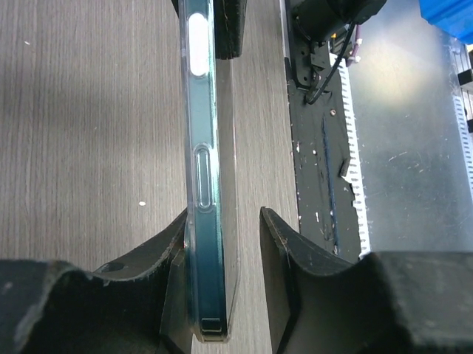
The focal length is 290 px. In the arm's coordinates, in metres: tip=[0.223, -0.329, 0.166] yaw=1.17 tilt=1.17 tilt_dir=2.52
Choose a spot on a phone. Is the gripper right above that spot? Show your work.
Phone: pixel (211, 239)
Where the gripper would land: (161, 230)
Offset right in the image ≈ -0.032 m (measured parallel to the ground, though from here the point appears right of the landing spot)
Offset up in the image ≈ -0.015 m
Image right, in the arm's axes = (cos(yaw), sin(yaw)) = (cos(1.17), sin(1.17)) = (0.390, 0.921)
Image up, in the arm's axes = (-sin(yaw), cos(yaw)) = (-0.921, 0.390)
Move = offset right · image right + offset up · image up = -0.032 · (0.390, 0.921) + (-0.015) · (-0.921, 0.390) = (0.001, -0.035) m
New position = tip + move = (0.223, -0.329) + (0.001, -0.035) = (0.224, -0.364) m
Length of the move = √(0.001² + (-0.035)²) = 0.035 m
Lined up (within 0.02 m)? 0.035 ≥ 0.02, so no
